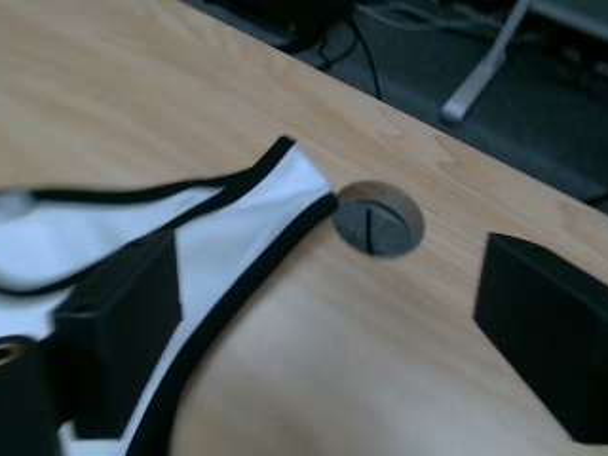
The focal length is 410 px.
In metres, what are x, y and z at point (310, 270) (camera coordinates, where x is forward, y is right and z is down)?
(0.195, 0.003, 0.020)

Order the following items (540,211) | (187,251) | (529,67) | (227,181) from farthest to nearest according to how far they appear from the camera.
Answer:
(529,67), (540,211), (227,181), (187,251)

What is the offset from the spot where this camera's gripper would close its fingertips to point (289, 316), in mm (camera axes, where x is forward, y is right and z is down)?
(68, -11, 32)

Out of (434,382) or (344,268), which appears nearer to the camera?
(434,382)

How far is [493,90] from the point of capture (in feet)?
4.887

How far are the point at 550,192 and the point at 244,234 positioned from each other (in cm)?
18.1

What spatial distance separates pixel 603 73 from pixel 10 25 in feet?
6.446

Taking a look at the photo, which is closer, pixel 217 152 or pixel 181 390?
pixel 181 390

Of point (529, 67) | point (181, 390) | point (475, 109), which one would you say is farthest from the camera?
point (529, 67)

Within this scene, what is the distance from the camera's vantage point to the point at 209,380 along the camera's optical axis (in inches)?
6.35

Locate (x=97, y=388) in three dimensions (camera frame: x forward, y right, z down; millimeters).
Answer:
(63, -32, 25)

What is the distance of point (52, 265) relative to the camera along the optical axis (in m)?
0.175

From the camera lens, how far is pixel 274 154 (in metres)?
0.215

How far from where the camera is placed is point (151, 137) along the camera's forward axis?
229 mm

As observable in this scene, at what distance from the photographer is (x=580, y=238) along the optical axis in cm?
22.6

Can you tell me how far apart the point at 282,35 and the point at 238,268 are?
1504mm

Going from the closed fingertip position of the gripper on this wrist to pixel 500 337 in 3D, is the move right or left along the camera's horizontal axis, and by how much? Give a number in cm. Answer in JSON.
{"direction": "right", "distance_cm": 3.8}

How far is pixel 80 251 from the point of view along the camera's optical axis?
180mm

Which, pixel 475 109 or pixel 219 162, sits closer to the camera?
pixel 219 162

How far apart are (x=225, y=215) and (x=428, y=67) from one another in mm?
1540

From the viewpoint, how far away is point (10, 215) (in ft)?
0.617

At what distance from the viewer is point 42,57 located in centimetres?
25.6

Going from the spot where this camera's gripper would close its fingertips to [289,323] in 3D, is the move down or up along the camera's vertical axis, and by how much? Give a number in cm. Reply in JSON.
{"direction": "down", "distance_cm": 3.5}

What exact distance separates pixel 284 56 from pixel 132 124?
0.117 m

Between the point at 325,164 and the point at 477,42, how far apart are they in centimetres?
172.3

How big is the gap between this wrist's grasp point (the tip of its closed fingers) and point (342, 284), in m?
0.083

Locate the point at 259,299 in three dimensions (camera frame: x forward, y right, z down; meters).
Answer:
(0.183, -0.020, 0.032)
